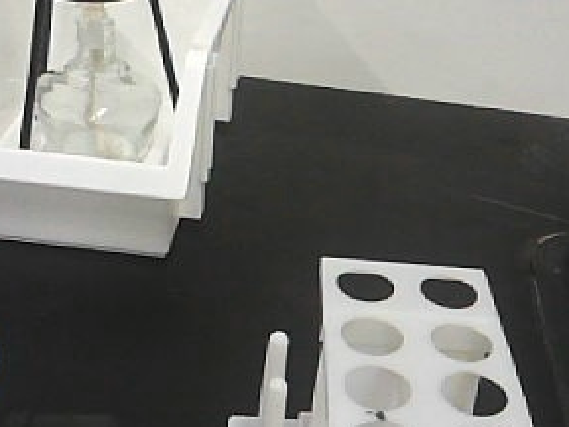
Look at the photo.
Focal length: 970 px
(1) I'm trying to tell which is farther from the camera, point 48,353 or point 380,73.
Solution: point 380,73
(2) From the camera, how far is point 288,327? I need it in millimeters.
Solution: 509
(3) From the viewpoint of this shot, is point 290,248 under 230mm away?
Solution: No
(4) Along the viewing direction, how far away is point 121,239? I need it in millimeters.
Solution: 545
